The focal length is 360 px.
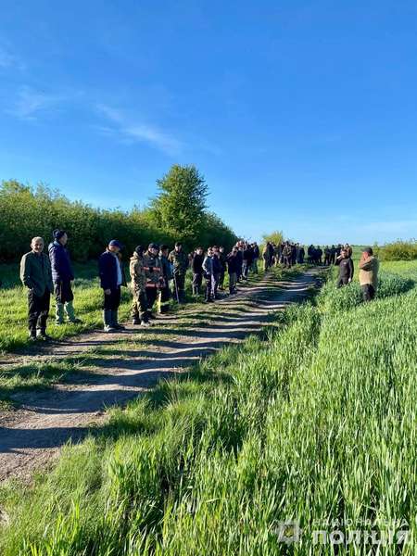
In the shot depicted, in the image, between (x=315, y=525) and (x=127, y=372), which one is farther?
(x=127, y=372)

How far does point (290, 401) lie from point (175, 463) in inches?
48.8

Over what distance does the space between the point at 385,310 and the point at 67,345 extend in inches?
247

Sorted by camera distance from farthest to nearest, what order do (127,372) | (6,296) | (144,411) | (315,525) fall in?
1. (6,296)
2. (127,372)
3. (144,411)
4. (315,525)

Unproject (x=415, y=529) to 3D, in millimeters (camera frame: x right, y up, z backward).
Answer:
(895, -1087, -1570)

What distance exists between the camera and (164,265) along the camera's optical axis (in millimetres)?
11086

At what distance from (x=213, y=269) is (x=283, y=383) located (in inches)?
348

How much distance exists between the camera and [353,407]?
2.94 m

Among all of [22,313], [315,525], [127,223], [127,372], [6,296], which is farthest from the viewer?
[127,223]

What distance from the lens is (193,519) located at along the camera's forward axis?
187 cm

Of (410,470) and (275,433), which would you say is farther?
(275,433)

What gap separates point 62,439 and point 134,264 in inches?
224

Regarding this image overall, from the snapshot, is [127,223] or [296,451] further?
[127,223]

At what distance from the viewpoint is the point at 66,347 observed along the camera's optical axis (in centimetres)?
646

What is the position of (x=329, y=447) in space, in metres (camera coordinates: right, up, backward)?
(0.77, -1.08, -2.32)

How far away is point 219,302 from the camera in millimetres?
12602

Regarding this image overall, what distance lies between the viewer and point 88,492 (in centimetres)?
237

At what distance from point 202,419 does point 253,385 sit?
2.98ft

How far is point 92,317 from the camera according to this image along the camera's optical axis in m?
8.93

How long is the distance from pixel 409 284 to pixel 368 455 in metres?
16.4

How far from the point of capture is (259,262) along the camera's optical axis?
33.8m

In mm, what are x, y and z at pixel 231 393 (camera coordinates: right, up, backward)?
(233, -1186, -3734)

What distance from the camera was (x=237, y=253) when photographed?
1577cm
